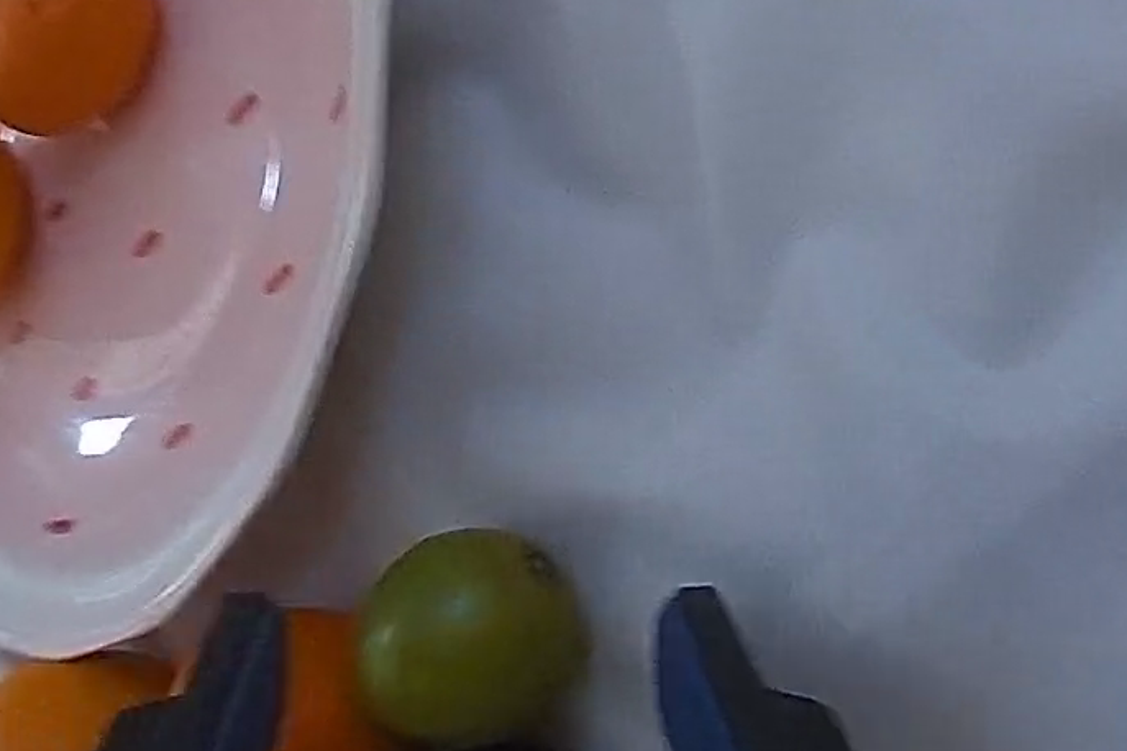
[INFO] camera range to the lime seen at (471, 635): 5 inches
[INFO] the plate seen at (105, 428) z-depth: 8 inches
